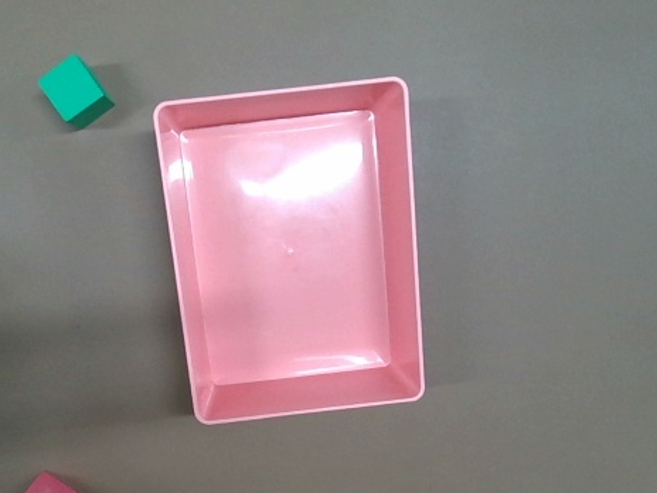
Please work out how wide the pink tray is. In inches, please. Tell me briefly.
The width of the pink tray is 9.7 inches.
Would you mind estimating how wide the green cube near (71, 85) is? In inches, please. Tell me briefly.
The width of the green cube near (71, 85) is 2.0 inches.
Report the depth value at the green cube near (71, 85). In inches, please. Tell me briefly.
Along the camera's viewing axis, the green cube near (71, 85) is 21.7 inches out.
